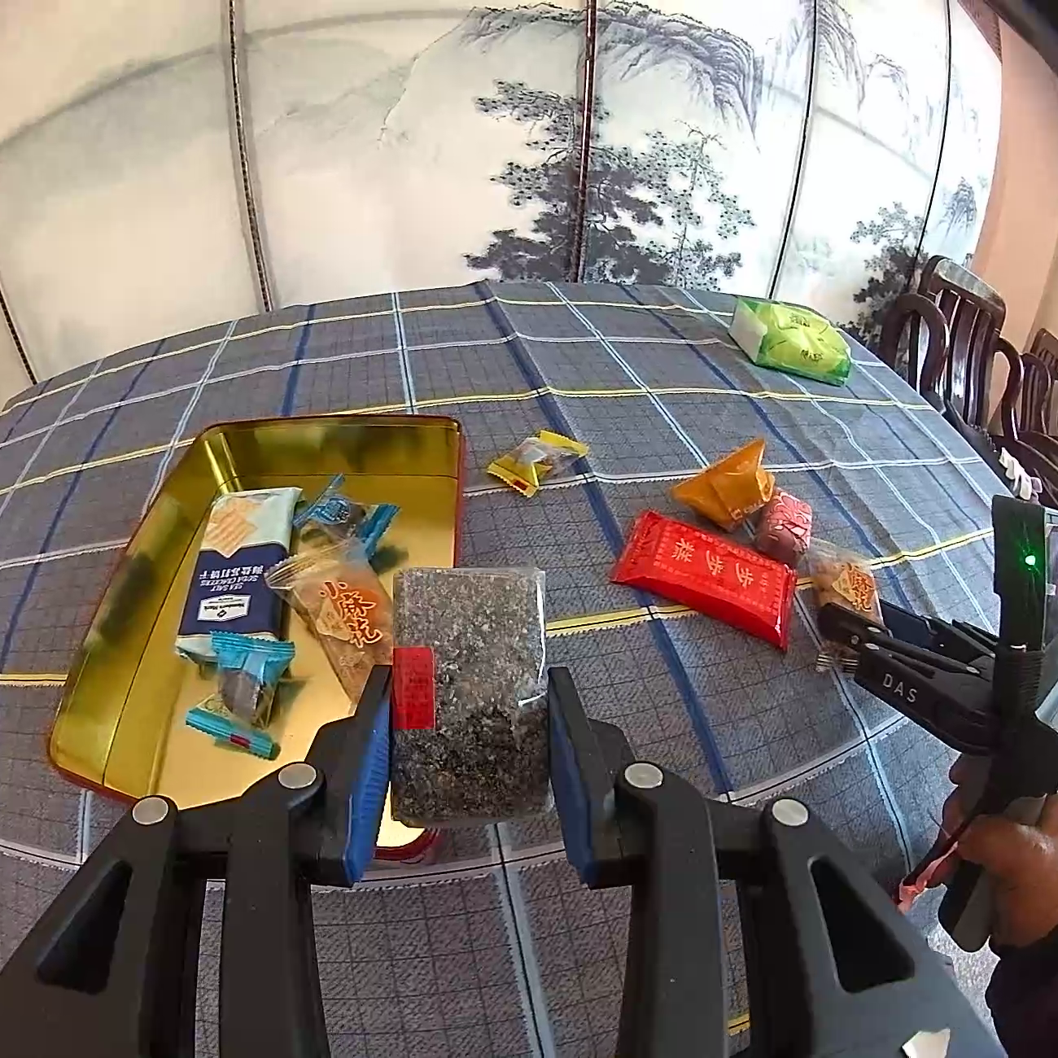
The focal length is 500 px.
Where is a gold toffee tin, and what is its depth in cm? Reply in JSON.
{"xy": [167, 530], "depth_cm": 26.0}
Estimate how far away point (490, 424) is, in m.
0.37
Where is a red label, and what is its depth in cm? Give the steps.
Location: (413, 688)
Edge pixels: (413, 646), (413, 729)
Size in pixels = 729 − 646 = 83 px
Physical size ≈ 1.9 cm
Depth = focal length × physical size ÷ size in pixels = 500 × 1.9 ÷ 83 = 11.4 cm
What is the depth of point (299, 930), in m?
0.05
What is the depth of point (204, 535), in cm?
27.4
